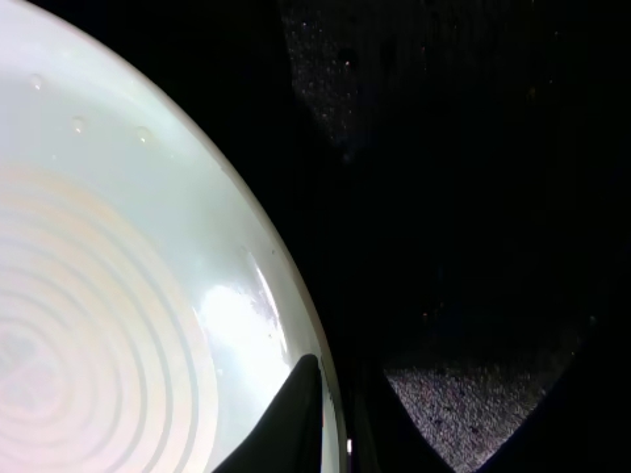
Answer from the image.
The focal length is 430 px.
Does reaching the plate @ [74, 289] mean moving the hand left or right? left
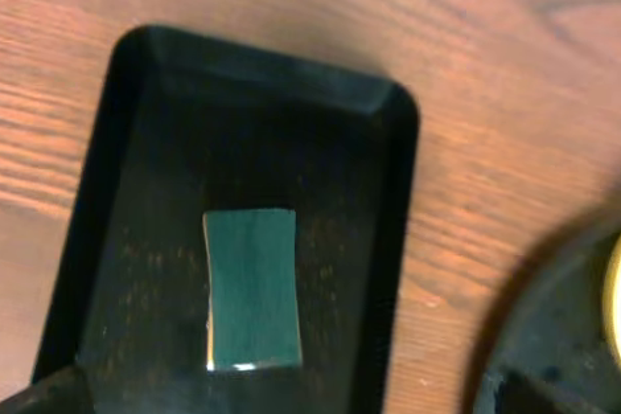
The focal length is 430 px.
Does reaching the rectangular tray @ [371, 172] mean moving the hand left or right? right
